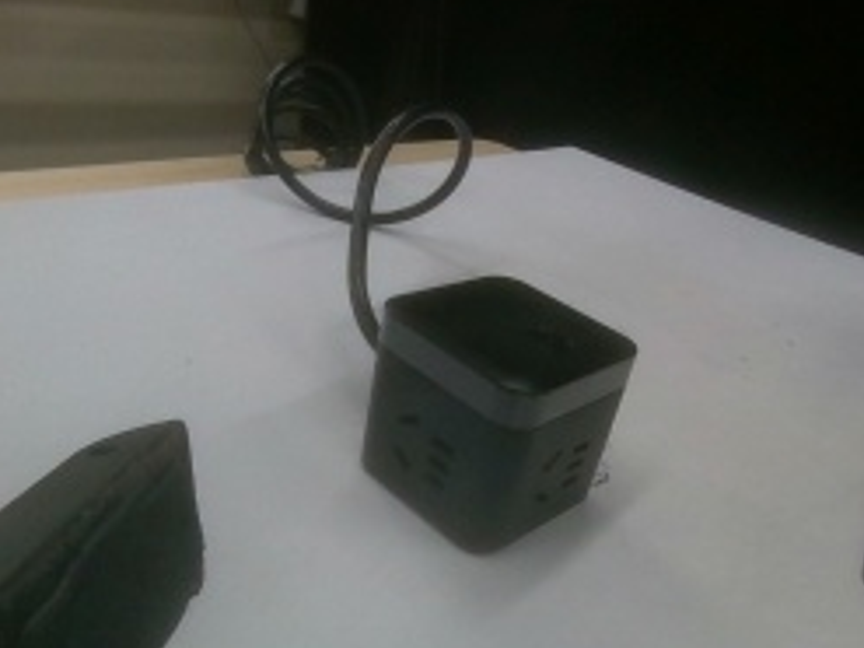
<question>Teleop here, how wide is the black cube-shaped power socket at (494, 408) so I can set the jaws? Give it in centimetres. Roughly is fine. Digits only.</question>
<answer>7</answer>
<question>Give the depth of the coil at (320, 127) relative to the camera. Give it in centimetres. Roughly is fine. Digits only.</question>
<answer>54</answer>
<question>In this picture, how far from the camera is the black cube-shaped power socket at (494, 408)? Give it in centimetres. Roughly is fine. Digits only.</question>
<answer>20</answer>
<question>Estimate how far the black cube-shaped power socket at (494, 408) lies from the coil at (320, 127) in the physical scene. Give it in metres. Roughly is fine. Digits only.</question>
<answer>0.41</answer>
